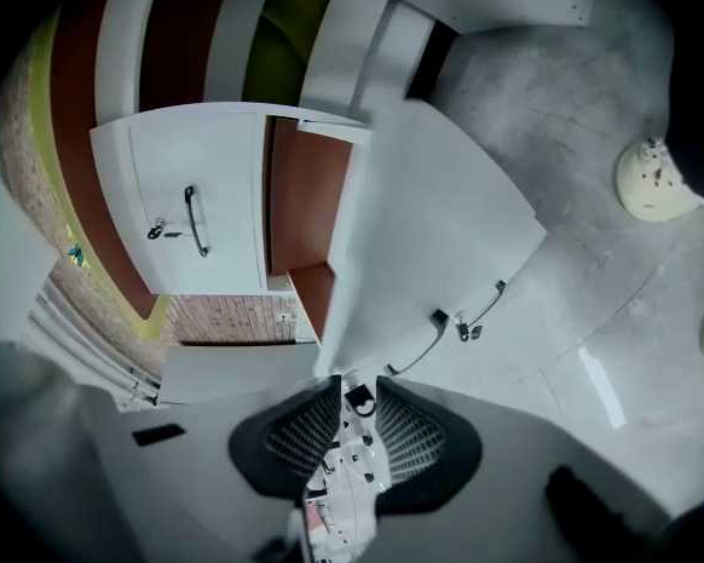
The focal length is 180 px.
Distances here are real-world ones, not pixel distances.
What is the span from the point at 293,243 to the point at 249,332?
1328mm

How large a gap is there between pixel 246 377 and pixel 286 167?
4.974 feet

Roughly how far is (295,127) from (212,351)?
5.592ft

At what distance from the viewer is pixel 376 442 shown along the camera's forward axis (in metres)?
0.788

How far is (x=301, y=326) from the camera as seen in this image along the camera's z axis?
1.423 metres

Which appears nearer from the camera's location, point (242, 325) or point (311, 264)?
point (311, 264)

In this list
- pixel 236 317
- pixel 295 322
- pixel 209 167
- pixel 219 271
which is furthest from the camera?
pixel 295 322

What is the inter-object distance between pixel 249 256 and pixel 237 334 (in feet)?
4.596

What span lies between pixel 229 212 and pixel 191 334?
1.623 metres

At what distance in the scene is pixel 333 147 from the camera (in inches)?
10.14

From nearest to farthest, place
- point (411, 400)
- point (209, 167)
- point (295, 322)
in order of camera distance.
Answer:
point (411, 400)
point (209, 167)
point (295, 322)

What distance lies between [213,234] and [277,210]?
0.110 meters

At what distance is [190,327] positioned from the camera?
1.145 metres

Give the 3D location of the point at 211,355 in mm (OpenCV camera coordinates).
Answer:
(-1167, 597, 1226)

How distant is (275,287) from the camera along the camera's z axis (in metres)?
0.364

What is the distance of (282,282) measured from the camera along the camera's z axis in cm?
37.7

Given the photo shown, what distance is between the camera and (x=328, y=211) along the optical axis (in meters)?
0.346

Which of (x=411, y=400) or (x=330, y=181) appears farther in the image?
(x=330, y=181)

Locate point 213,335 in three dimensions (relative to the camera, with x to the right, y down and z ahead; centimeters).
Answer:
(-116.4, 44.6, 128.5)

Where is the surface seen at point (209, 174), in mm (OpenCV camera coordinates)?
(-181, -136, 181)

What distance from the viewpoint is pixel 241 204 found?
0.222m

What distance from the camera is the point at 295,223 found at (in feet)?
1.070

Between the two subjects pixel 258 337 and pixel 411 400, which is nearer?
pixel 411 400
